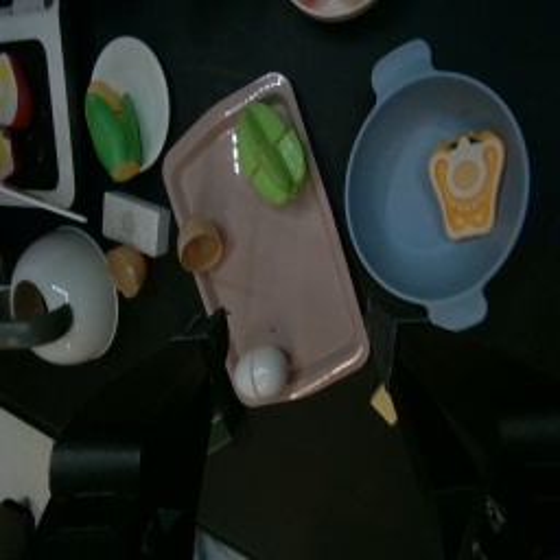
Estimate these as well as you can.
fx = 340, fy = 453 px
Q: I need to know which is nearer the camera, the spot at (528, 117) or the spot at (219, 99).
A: Should be the spot at (528, 117).
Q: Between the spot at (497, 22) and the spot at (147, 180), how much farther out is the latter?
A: About 11.1 cm further away.
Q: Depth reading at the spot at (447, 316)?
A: I'd estimate 26.2 cm.
